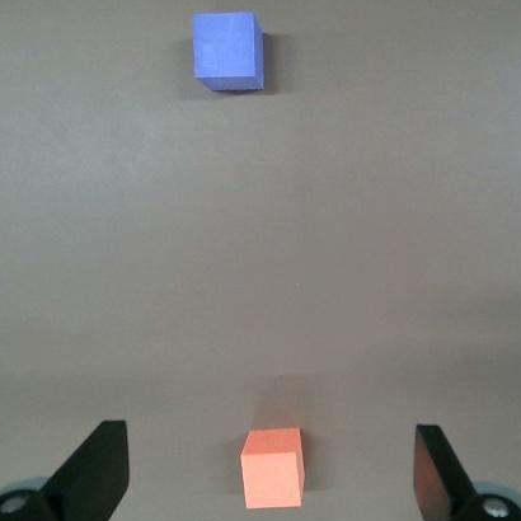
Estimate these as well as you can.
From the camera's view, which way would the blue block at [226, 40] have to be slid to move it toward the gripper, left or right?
right

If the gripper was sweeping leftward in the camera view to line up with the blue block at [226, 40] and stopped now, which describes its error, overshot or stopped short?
stopped short

